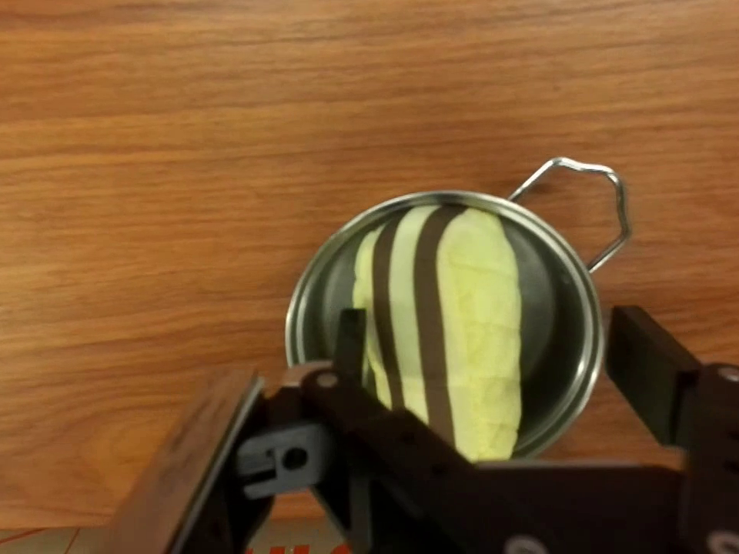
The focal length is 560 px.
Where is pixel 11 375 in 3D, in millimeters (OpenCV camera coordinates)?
(-137, 38, 223)

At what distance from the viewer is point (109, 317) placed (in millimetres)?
213

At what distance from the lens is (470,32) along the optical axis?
177mm

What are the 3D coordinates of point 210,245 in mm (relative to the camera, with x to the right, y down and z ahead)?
(-56, -11, 203)

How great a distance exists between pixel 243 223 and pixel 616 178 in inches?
4.98

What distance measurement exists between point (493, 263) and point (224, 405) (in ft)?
0.263

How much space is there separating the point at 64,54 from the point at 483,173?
0.464 feet

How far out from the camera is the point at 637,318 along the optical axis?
0.478 ft

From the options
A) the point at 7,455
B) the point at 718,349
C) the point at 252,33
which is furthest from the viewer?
the point at 7,455

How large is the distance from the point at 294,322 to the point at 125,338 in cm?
7.9

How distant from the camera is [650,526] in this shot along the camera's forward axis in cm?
7.7

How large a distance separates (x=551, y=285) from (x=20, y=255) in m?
0.185

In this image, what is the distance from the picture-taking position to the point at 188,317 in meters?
0.211

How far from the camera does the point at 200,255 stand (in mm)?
204

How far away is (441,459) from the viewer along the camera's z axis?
0.086 meters

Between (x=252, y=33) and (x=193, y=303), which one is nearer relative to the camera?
(x=252, y=33)

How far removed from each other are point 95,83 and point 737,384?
19.9cm

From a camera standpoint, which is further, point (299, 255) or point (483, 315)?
point (299, 255)

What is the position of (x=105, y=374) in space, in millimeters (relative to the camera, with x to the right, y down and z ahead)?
(-100, 37, 220)

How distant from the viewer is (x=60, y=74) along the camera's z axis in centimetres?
18.9

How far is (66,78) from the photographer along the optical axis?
189 millimetres

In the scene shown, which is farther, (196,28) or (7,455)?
(7,455)

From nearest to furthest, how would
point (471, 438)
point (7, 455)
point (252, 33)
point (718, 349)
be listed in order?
1. point (471, 438)
2. point (252, 33)
3. point (718, 349)
4. point (7, 455)
